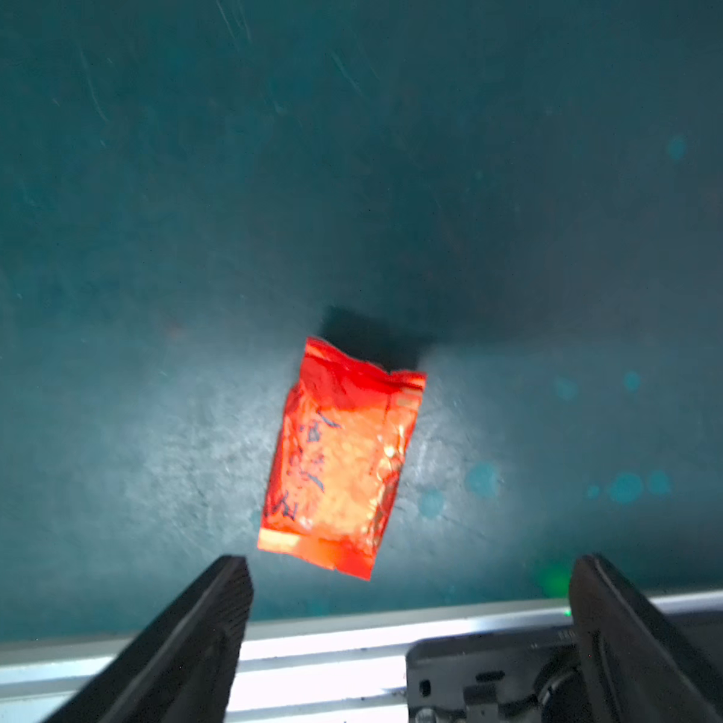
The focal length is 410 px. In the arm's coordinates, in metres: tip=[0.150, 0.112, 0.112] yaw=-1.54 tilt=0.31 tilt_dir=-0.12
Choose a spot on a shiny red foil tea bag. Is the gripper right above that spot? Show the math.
Shiny red foil tea bag: pixel (350, 405)
Where the gripper would land: (389, 447)
Gap right in the image ≈ -0.016 m
Gap up in the image ≈ 0.019 m
Image right, in the arm's axes = (cos(yaw), sin(yaw)) = (cos(-1.54), sin(-1.54)) = (0.031, -1.000)
Image up, in the arm's axes = (-sin(yaw), cos(yaw)) = (1.000, 0.031)
Move = gap right × image right + gap up × image up = -0.016 × (0.031, -1.000) + 0.019 × (1.000, 0.031) = (0.019, 0.017) m
Target = tip + move = (0.150, 0.112) + (0.019, 0.017) = (0.169, 0.129) m
Length of the move = √(0.019² + 0.017²) = 0.025 m
Lined up (within 0.02 m)? 0.025 ≥ 0.02, so no
